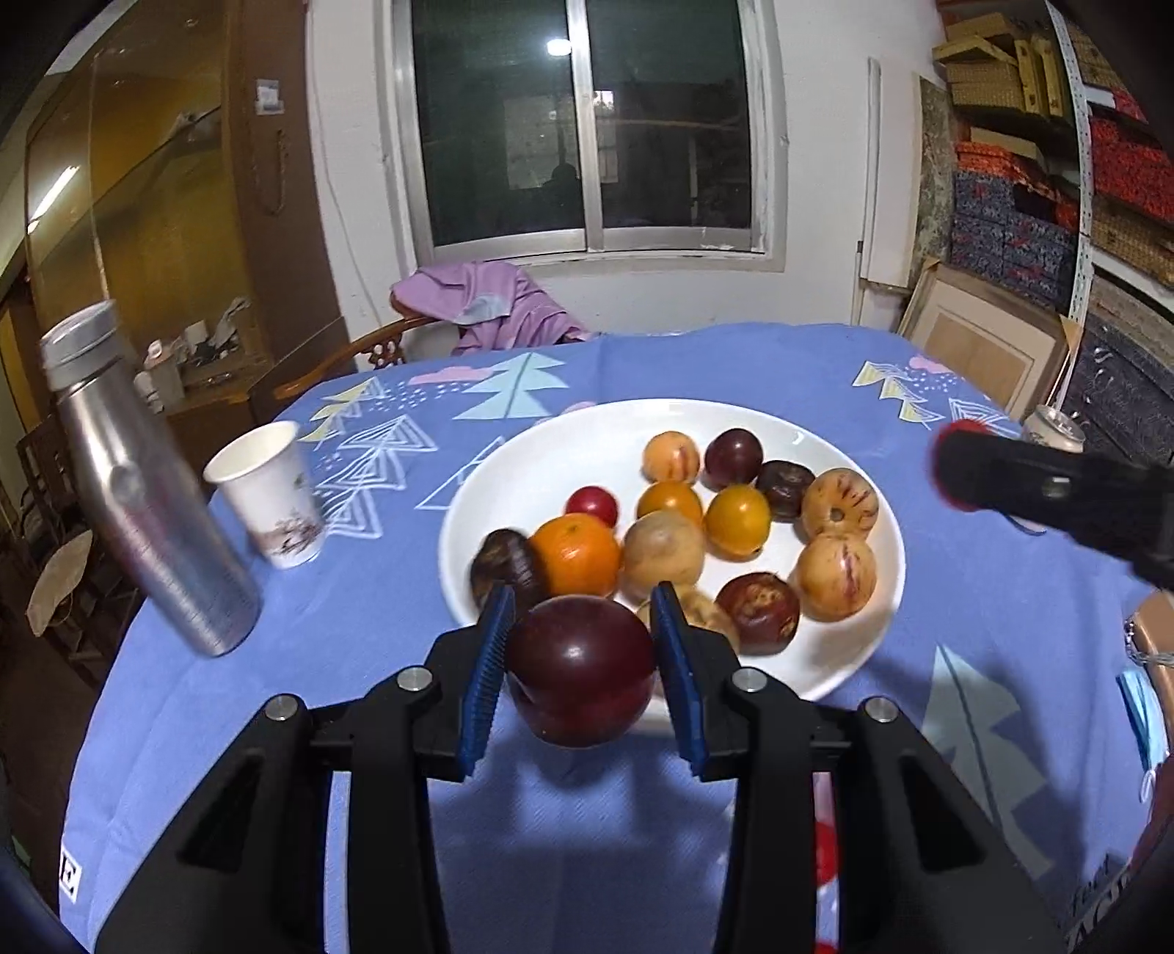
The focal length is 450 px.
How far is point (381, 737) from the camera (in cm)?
6.0
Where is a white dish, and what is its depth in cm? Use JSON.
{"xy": [523, 485], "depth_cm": 29.2}
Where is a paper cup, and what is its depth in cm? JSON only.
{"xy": [263, 475], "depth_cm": 22.4}
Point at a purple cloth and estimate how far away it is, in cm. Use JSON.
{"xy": [499, 310], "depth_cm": 95.3}
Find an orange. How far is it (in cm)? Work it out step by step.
Position in the image: (666, 494)
Edges: (641, 497), (701, 505)
Size in the image = √((701 − 641)² + (505 − 497)²) = 61 px
Real size ≈ 3.3 cm
Distance = focal length × real size / size in the image = 450 × 3.3 / 61 = 24.3 cm
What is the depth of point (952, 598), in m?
0.200
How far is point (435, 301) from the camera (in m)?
0.970
